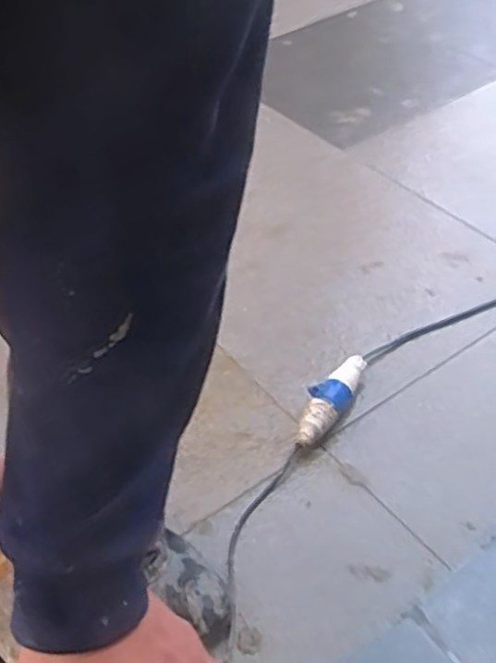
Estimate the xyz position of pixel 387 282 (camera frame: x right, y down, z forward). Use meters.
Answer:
(0.258, -0.089, 1.306)

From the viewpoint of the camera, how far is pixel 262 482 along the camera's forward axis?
1023 mm

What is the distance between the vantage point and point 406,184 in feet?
5.080

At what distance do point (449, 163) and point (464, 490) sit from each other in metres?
0.875

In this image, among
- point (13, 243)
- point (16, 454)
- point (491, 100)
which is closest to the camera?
point (13, 243)

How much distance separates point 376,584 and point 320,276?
61.4cm

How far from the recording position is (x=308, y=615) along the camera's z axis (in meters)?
0.882

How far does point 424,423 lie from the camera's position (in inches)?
43.25

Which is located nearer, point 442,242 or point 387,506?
point 387,506

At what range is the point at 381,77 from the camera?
1856 millimetres

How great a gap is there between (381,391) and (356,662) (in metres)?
0.709

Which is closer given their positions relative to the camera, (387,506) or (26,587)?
(26,587)

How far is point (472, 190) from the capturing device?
154.0cm

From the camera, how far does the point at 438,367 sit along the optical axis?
1170mm

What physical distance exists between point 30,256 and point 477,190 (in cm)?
141.9

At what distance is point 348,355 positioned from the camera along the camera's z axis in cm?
116.9

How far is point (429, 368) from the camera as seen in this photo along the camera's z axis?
1153mm

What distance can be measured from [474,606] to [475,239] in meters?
1.029

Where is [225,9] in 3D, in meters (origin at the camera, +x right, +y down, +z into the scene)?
(-0.007, -0.100, 0.220)

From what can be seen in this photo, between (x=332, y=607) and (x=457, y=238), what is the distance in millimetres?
808

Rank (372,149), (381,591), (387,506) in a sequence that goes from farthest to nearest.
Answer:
(372,149) → (387,506) → (381,591)

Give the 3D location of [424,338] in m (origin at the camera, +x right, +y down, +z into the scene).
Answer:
(0.303, 0.014, 1.211)

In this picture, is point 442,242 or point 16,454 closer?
point 16,454
